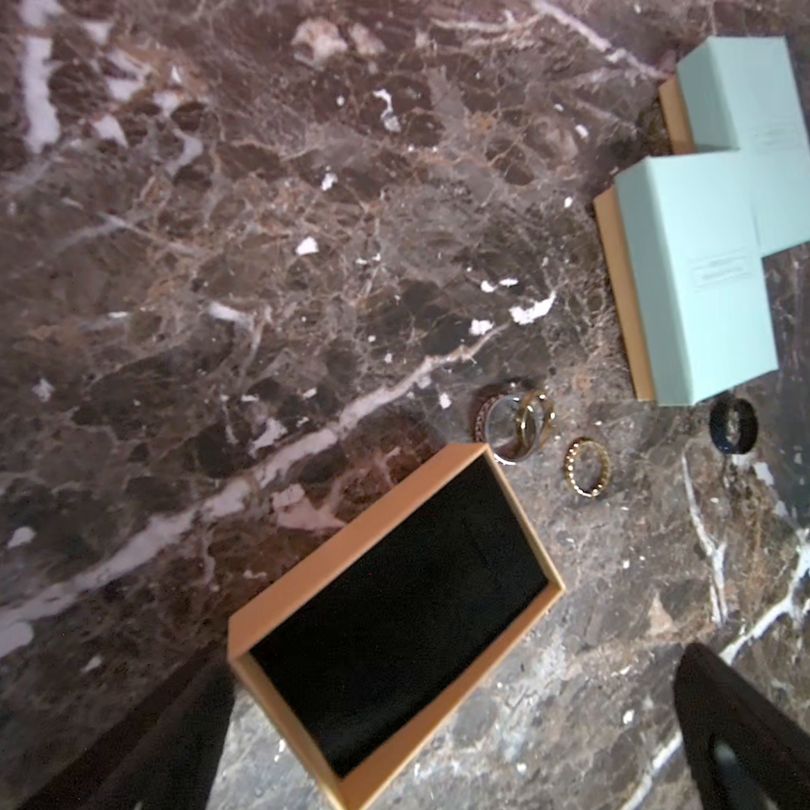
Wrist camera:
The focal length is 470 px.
Q: For a straight-on approach to the tan box at (351, 788), what lateral and vertical repositioning does the gripper need first? (Unit: centimeters) Answer in a sentence.
A: The lateral and vertical move bringing the gripper in line with the tan box at (351, 788) is 2.2 cm to the left and 3.4 cm down.
Q: For a straight-on approach to the mint-green box at (685, 203), what lateral and vertical repositioning does the gripper need first? (Unit: centimeters) Answer in a sentence.
A: The lateral and vertical move bringing the gripper in line with the mint-green box at (685, 203) is 8.1 cm to the right and 7.3 cm up.
Q: Along the approach direction, how far is the mint-green box at (685, 203) past the fingertips? (Unit: centimeters) Answer in a sentence.
A: Along the gripper's pointing direction, the mint-green box at (685, 203) lies ahead of the fingertips by 11.0 cm.
